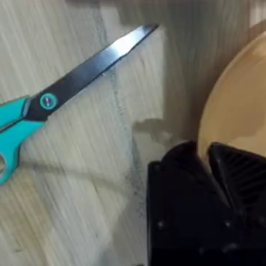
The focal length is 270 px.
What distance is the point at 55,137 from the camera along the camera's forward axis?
21.9 cm

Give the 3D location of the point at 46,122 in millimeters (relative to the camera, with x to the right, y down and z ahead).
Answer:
(-68, -8, 215)

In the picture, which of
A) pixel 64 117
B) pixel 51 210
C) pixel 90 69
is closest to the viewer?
pixel 90 69

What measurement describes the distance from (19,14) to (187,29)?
0.12m

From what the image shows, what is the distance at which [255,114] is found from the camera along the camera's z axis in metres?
0.22

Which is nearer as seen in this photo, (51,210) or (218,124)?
(218,124)

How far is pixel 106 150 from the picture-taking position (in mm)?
222

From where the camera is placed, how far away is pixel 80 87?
7.70 inches

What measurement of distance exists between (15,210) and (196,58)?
20.0cm

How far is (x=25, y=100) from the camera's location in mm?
201

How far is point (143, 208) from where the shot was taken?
23.8 centimetres

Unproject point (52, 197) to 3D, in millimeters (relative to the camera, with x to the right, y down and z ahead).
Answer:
(-70, 56, 236)

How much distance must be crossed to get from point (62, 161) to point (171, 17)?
140mm

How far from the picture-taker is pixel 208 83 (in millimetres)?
203

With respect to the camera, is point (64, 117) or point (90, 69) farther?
point (64, 117)

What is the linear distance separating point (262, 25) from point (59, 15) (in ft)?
0.47

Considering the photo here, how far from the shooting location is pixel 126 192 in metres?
0.23

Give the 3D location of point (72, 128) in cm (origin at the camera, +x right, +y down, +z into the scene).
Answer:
(-4.9, -0.4, 21.7)

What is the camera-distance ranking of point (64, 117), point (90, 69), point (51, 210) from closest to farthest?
1. point (90, 69)
2. point (64, 117)
3. point (51, 210)

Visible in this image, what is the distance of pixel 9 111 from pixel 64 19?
0.08m

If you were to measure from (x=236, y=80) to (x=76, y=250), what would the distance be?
0.672ft

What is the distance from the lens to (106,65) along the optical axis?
0.625ft
